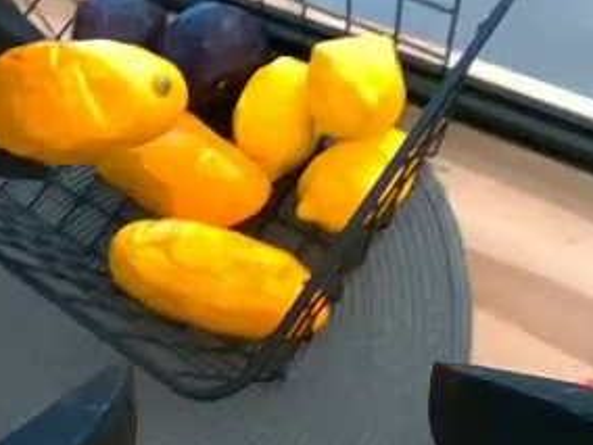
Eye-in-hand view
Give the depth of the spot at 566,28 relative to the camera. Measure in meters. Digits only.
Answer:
1.472
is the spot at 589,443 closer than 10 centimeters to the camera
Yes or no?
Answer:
Yes
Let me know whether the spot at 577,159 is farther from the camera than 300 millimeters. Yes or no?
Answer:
Yes
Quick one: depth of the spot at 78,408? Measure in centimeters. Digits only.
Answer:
8.3
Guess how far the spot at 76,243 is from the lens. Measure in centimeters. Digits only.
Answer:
41.9
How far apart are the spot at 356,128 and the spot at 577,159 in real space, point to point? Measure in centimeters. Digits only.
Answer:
13.6
